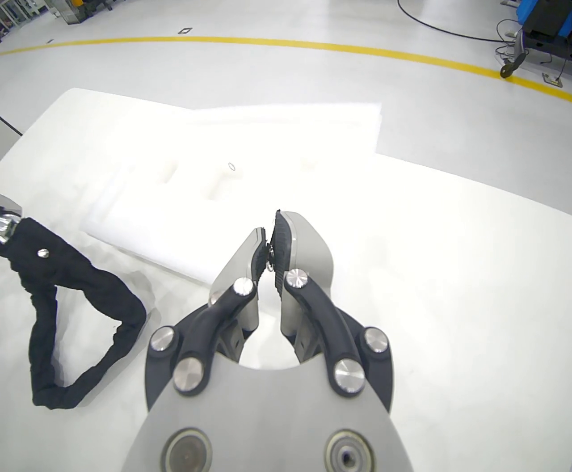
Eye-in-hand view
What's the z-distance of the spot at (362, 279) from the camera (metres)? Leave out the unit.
0.221
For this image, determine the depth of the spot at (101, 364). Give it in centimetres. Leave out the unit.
21.2
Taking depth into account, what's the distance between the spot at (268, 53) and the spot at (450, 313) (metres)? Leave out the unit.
1.984
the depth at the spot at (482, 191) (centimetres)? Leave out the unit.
23.3
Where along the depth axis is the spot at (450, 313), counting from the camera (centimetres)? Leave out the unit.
19.5
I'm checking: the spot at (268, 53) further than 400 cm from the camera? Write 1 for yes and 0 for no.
0
